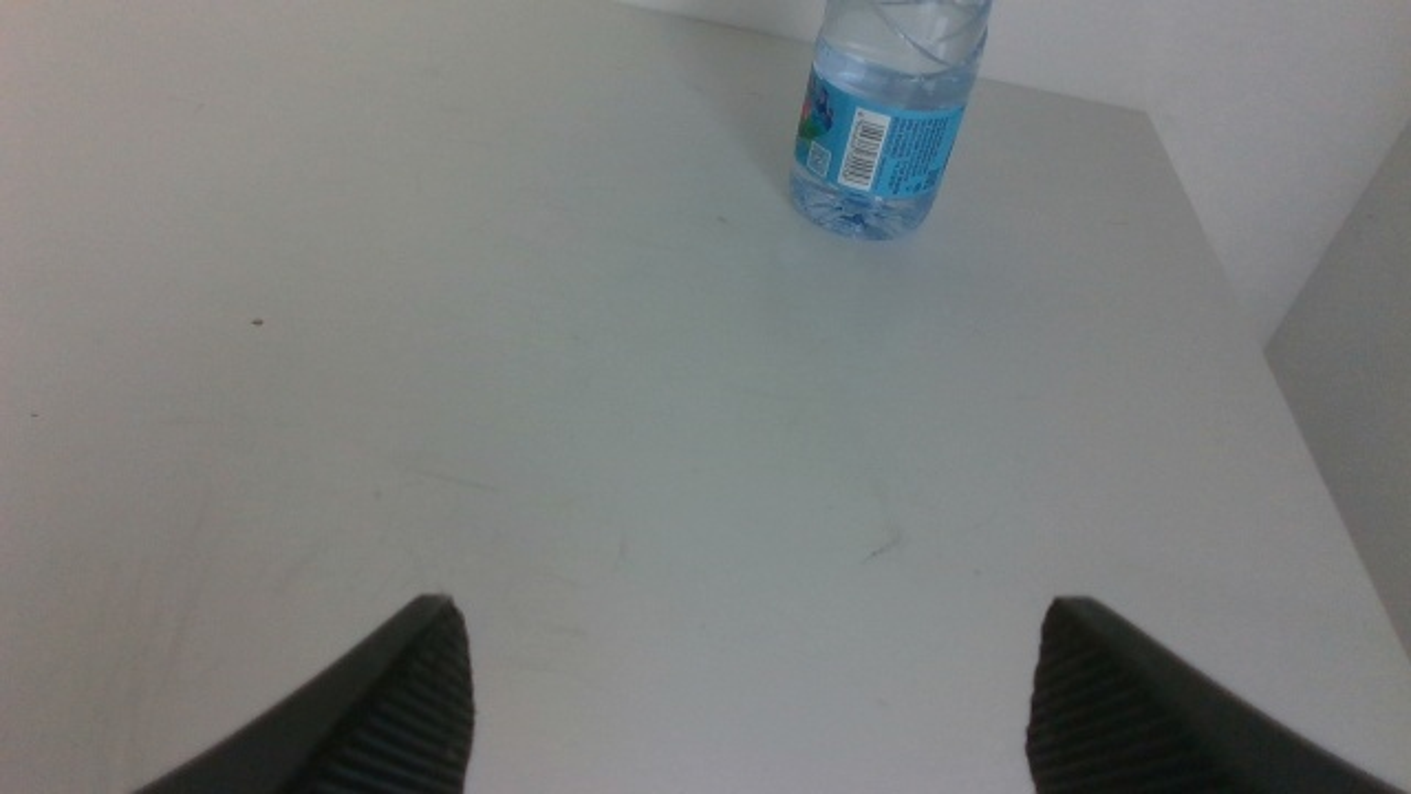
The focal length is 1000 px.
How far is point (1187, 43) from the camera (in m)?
0.557
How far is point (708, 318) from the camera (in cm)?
37.1
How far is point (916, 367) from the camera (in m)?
0.370
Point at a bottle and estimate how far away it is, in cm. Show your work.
Pixel: (898, 47)
Opposite edges: (807, 94), (958, 126)
Size in pixels = √((958 - 807)² + (126 - 94)²) = 154 px
Actual size ≈ 6.1 cm
Depth = focal length · actual size / size in pixels = 1000 · 6.1 / 154 = 39.6 cm
